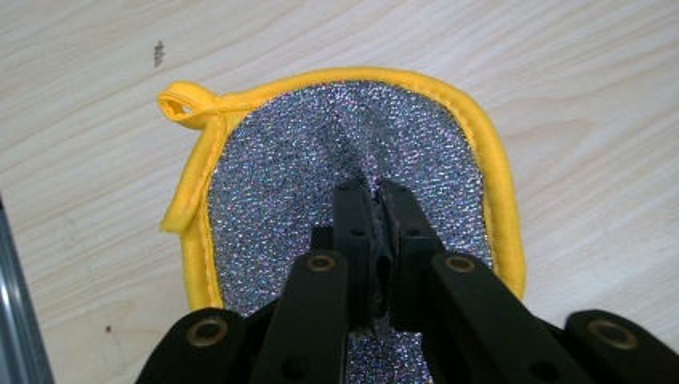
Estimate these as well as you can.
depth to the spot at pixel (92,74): 204 millimetres
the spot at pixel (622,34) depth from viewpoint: 184 millimetres
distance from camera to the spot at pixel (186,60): 201 millimetres
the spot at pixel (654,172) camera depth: 173 millimetres
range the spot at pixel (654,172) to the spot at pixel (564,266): 66 millimetres
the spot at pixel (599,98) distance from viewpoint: 181 millimetres
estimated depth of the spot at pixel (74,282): 188 millimetres
